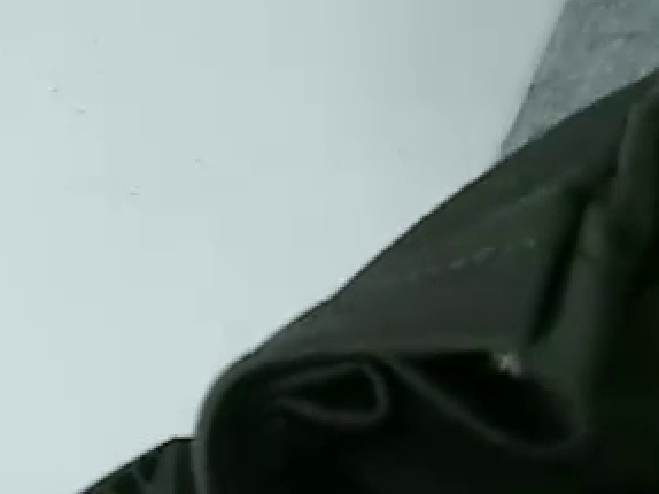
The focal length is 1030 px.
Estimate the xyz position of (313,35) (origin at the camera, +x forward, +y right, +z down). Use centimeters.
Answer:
(43.7, -0.7, -8.8)

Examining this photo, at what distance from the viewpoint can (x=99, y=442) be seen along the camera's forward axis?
0.444 metres

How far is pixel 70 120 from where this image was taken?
40.7 centimetres

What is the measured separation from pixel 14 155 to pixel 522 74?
22.6 centimetres

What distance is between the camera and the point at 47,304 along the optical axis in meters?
0.418

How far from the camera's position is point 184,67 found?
0.421 metres

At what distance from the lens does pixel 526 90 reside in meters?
0.480

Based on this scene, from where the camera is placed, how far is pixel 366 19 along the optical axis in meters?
0.444

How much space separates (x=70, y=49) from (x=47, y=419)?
0.504ft

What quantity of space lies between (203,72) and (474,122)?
127 millimetres

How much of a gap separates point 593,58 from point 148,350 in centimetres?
22.4

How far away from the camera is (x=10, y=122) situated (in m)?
0.398

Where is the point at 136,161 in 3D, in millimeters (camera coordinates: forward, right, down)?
(421, -79, -35)

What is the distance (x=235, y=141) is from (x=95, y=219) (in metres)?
0.067

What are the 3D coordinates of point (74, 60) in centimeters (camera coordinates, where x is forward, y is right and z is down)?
(40.2, -9.9, -7.2)

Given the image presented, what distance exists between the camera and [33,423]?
430mm

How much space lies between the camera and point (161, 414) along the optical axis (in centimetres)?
45.1
